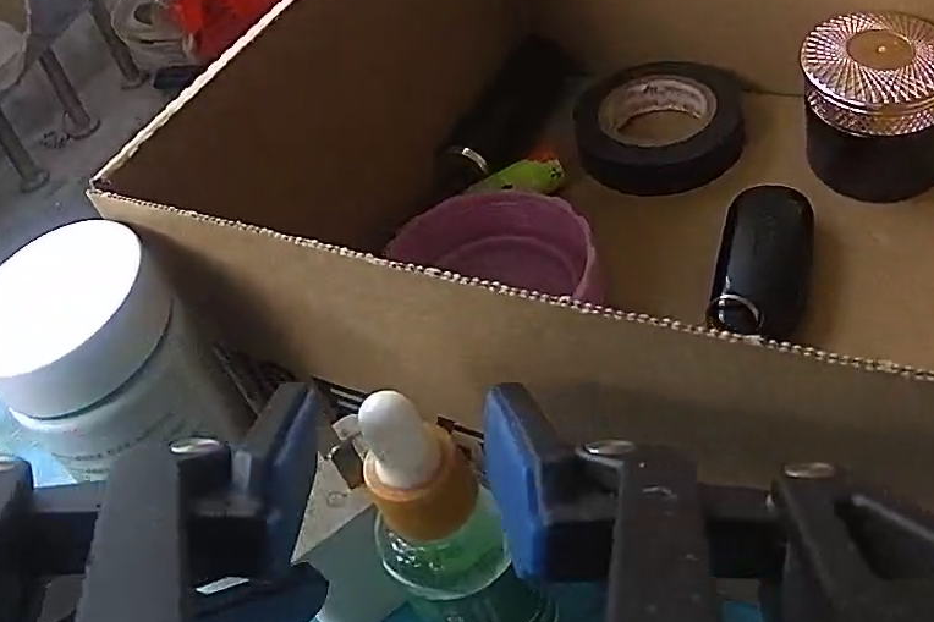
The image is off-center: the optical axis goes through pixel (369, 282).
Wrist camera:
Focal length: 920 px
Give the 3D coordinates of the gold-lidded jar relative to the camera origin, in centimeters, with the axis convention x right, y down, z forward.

16.4, -4.0, 27.5

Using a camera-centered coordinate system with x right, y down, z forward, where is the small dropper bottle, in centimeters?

0.8, 6.2, 15.5

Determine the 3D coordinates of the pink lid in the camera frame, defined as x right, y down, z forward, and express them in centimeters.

4.4, 1.7, 31.5

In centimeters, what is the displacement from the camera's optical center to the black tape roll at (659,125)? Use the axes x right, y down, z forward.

10.5, -2.7, 35.3

